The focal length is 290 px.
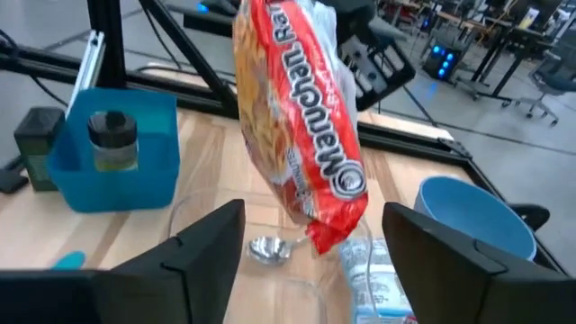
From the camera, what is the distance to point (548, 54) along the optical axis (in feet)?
13.950

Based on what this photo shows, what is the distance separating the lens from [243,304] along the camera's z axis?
0.291 m

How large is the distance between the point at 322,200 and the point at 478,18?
224.25 inches

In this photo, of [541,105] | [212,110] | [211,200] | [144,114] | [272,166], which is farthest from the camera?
[541,105]

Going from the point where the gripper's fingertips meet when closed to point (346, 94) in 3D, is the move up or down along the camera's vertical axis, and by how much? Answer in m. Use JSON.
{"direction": "up", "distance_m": 0.048}

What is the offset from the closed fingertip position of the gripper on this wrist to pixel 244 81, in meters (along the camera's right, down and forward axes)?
(-0.031, -0.056, 0.026)

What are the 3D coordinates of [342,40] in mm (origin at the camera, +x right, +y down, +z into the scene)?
(41, -94, 223)

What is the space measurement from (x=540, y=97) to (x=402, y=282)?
20.204 feet

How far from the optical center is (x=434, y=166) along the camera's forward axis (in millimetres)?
612

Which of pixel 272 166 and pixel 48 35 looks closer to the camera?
pixel 272 166

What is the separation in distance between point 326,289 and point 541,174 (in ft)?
11.605

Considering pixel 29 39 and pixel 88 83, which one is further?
pixel 29 39

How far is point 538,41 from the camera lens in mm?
4036

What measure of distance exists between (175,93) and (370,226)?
0.435 m

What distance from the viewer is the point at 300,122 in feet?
0.357

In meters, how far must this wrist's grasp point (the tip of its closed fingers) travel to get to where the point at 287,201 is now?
0.013

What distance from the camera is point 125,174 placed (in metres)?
0.312

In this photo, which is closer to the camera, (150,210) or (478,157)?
(150,210)

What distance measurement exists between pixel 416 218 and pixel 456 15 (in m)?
5.827

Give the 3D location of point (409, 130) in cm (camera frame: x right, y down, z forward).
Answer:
(29.7, -8.2, 71.4)

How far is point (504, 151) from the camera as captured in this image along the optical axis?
3.109 meters

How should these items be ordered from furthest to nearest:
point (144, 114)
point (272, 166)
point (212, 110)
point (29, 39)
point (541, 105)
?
point (541, 105)
point (29, 39)
point (212, 110)
point (144, 114)
point (272, 166)

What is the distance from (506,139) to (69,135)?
4.171 metres

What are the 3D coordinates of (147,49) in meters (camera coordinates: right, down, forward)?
(-1.379, -1.110, 2.841)

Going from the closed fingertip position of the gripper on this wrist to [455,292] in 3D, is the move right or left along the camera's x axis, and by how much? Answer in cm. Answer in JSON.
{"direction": "right", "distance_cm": 2.8}

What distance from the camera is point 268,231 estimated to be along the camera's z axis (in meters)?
0.372

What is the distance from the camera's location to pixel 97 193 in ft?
1.038
